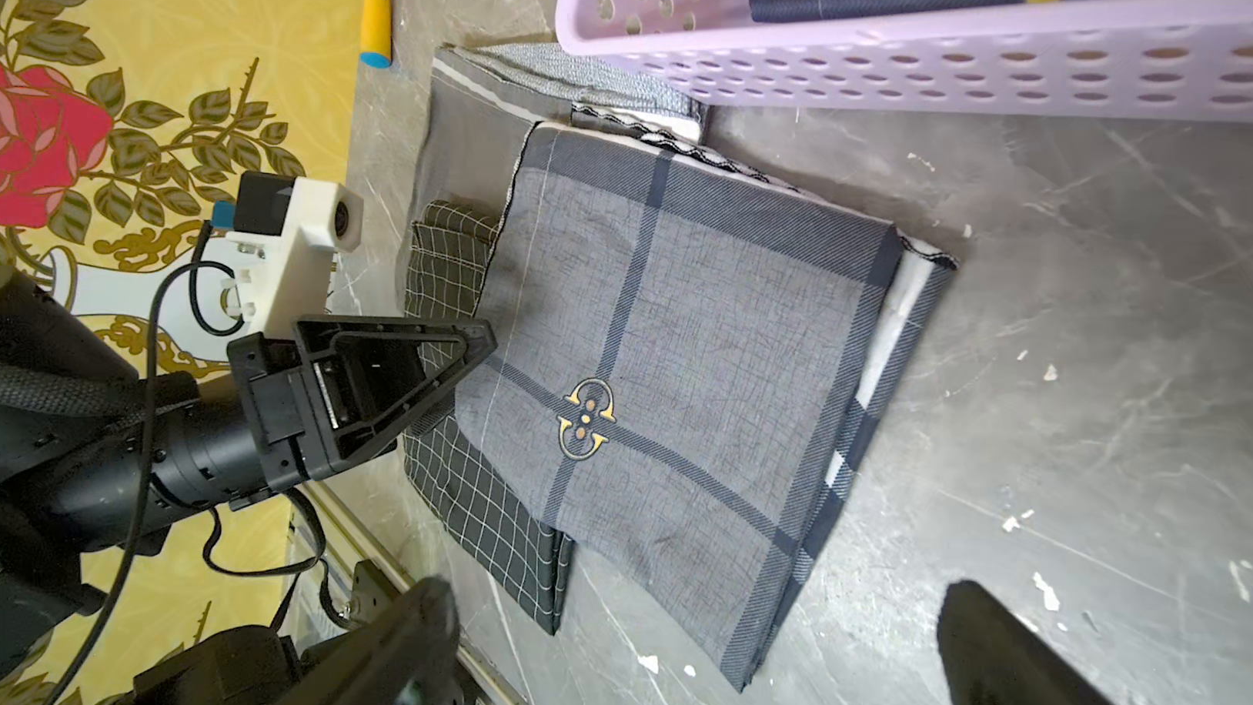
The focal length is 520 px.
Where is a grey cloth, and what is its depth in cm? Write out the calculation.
Pixel: (684, 294)
Edge pixels: (595, 548), (731, 172)
Apparent span = √((731 − 595)² + (548 − 172)²) = 400 px
True span ≈ 18.6 cm
Depth = focal length × true span ÷ apparent span = 520 × 18.6 ÷ 400 = 24.2 cm
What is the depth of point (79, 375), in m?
0.23
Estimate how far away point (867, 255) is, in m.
0.19
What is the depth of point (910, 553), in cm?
19.7
